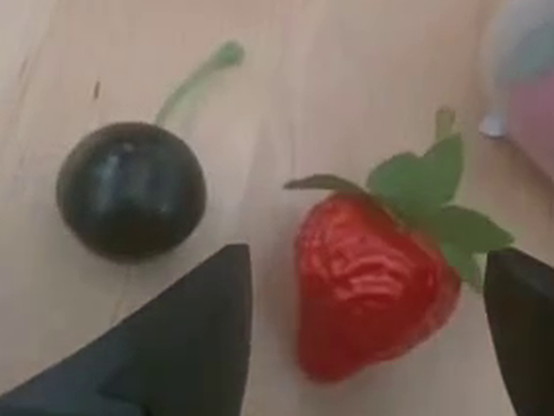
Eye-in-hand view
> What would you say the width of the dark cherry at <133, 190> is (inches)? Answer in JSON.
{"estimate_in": 1.0}
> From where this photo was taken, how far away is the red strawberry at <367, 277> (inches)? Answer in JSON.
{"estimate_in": 4.4}
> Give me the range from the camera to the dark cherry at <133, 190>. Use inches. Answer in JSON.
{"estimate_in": 4.1}
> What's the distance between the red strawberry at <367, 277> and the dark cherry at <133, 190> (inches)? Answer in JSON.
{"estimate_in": 1.7}
